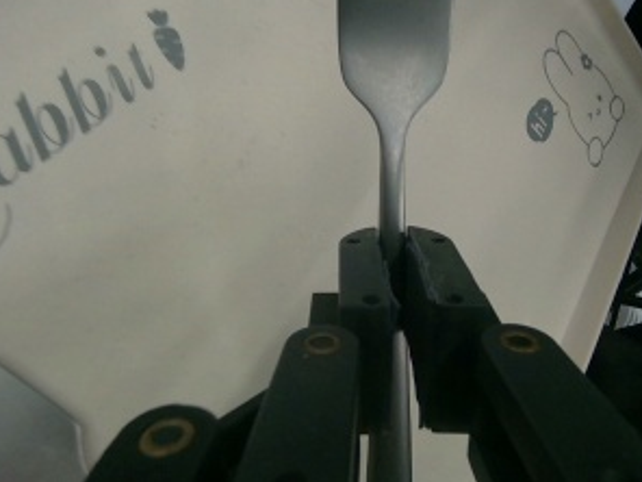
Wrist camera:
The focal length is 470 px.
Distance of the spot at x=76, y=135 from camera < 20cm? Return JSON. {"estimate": true}
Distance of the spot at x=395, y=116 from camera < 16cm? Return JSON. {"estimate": true}
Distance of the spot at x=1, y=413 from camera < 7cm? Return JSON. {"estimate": false}
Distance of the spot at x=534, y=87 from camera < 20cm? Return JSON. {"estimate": false}
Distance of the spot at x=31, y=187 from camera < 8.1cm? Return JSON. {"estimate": false}
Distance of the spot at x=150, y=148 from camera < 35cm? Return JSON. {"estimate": true}
